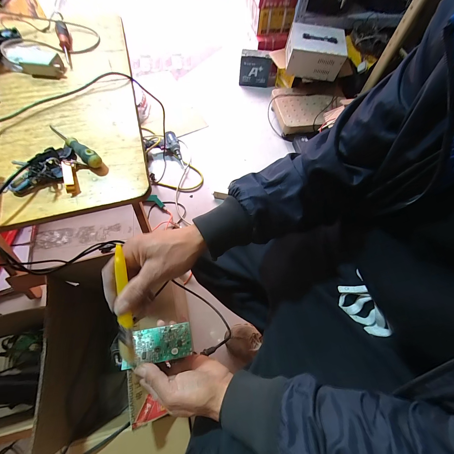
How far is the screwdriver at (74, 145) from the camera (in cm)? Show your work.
Edges: (49, 126), (101, 166)
Real size across the view ≈ 11.3 cm
Apparent size = √((101 - 49)² + (166 - 126)²) = 66 px
Focal length ≈ 220 px
Depth = focal length × real size / apparent size = 220 × 11.3 / 66 = 37.7 cm
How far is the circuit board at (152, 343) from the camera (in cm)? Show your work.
Edges: (122, 358), (192, 343)
Real size across the view ≈ 11.1 cm
Apparent size = √((192 - 122)² + (358 - 343)²) = 72 px
Depth = focal length × real size / apparent size = 220 × 11.1 / 72 = 33.9 cm
